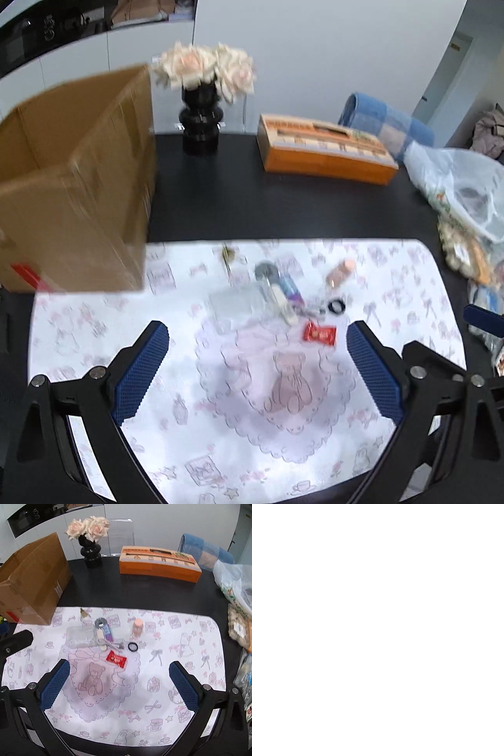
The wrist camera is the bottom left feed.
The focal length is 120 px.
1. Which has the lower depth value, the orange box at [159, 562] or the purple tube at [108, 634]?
The purple tube
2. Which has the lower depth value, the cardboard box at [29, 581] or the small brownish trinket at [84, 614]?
The cardboard box
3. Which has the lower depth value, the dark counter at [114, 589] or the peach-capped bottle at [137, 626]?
The peach-capped bottle
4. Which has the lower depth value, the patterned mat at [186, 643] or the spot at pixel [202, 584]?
The patterned mat at [186, 643]
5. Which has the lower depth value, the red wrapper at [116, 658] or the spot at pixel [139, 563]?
The red wrapper at [116, 658]
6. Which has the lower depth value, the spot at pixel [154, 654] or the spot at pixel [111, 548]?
The spot at pixel [154, 654]
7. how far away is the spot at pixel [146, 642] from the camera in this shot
321 mm
